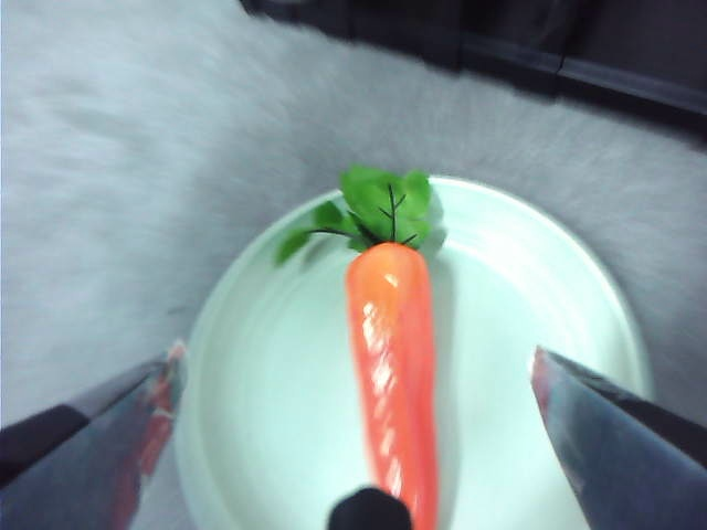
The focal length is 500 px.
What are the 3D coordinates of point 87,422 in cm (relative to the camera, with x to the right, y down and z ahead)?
(-4.1, 2.4, 7.4)

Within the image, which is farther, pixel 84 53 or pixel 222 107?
pixel 84 53

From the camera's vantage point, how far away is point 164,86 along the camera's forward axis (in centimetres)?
35.7

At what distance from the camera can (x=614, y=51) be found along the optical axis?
0.833 feet

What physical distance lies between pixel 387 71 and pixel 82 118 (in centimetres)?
22.7

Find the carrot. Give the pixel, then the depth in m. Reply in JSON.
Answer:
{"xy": [392, 353], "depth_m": 0.209}

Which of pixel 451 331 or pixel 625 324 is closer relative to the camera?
pixel 625 324

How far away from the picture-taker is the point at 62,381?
0.925 feet

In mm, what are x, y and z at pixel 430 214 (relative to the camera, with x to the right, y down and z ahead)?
(35, -25, 258)

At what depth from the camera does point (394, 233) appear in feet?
0.76

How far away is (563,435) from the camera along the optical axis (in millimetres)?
91

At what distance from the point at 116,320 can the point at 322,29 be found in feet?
0.74

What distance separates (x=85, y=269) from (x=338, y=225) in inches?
6.72

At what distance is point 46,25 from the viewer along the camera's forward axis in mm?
430

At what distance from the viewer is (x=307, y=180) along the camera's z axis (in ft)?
0.97

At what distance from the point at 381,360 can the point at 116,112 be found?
0.920ft

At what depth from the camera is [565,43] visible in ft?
0.82
